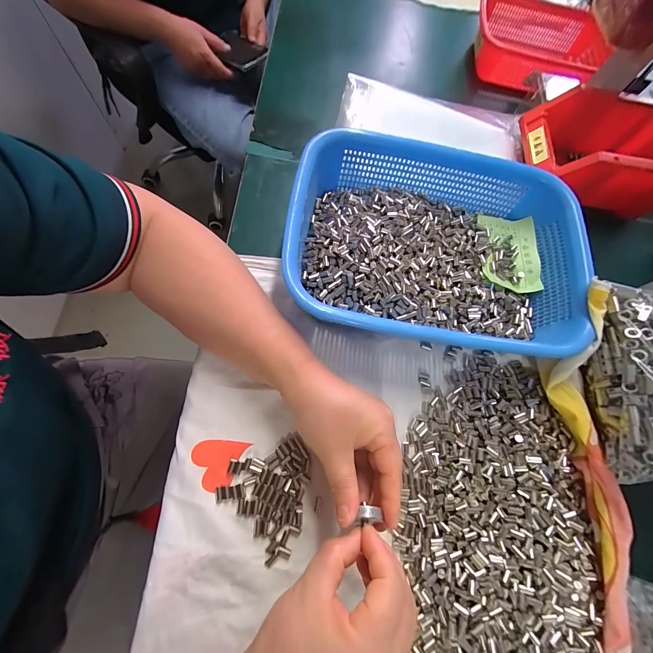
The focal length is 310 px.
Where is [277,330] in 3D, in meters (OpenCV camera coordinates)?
(-0.039, 0.003, 0.246)

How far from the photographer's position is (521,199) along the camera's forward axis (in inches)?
13.59

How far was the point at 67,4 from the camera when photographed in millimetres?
597

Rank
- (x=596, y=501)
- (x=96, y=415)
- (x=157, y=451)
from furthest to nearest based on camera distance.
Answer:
(x=157, y=451)
(x=96, y=415)
(x=596, y=501)

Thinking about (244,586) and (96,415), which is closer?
(244,586)

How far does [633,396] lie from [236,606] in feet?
1.137

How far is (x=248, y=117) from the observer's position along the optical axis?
665 millimetres

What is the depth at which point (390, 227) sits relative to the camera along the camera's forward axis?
313 mm

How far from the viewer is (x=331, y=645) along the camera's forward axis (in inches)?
6.32

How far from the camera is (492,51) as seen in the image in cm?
43.7

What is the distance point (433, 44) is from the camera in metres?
0.560

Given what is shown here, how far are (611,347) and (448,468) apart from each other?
180mm

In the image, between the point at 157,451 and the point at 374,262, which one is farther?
the point at 157,451

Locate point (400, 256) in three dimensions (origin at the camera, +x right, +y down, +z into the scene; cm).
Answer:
(7.5, -7.1, 30.9)

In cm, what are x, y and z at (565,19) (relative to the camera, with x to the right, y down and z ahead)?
(42.9, -55.1, 54.8)

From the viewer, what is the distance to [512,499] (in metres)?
0.265

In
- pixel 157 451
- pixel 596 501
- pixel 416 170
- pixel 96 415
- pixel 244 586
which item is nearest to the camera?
pixel 244 586

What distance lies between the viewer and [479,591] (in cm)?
24.3

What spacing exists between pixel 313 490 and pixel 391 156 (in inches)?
13.20

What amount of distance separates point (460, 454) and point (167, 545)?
0.260 meters

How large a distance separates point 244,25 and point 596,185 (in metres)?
0.841

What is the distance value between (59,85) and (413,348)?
54.53 inches

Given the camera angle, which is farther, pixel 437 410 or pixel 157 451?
pixel 157 451
